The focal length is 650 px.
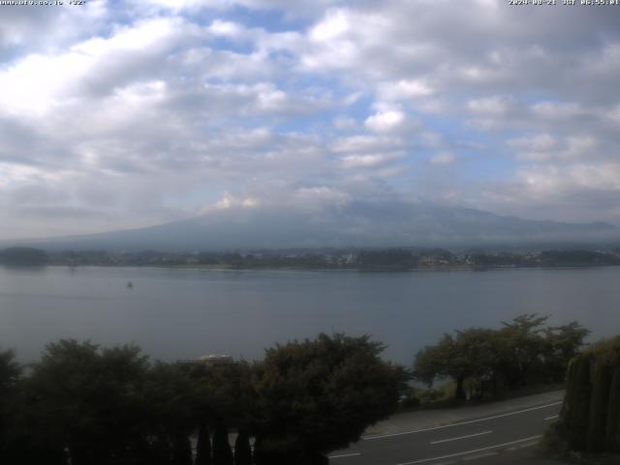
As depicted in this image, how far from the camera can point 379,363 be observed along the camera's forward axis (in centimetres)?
1091

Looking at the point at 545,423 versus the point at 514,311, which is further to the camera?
the point at 514,311

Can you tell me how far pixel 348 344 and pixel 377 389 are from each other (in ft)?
3.56

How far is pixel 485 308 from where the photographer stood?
1662 inches

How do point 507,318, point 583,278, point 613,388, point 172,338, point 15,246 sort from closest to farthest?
point 613,388 < point 172,338 < point 507,318 < point 15,246 < point 583,278

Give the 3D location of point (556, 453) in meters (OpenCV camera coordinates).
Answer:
(4.34, 3.90, 11.38)

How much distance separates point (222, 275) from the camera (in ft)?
199

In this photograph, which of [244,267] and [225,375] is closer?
[225,375]

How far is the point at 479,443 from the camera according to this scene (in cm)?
1381

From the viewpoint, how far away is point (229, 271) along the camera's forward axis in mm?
65000

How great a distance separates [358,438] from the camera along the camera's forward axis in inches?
432

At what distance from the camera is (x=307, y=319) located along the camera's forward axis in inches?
1414

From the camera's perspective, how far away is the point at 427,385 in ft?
65.9

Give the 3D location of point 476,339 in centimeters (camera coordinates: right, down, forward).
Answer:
(505, 325, 1962)

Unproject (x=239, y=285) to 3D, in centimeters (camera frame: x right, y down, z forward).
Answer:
(-576, 433, 5303)

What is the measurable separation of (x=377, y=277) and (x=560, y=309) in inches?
826

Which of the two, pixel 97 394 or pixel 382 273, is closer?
pixel 97 394

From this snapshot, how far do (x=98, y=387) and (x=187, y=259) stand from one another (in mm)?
60006

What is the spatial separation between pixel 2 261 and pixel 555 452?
37059 mm

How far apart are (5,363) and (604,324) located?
3410 cm

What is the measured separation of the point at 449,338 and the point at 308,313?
1876cm

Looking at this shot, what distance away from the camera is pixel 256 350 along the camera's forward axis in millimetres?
26688

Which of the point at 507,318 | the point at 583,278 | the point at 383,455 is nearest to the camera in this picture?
the point at 383,455
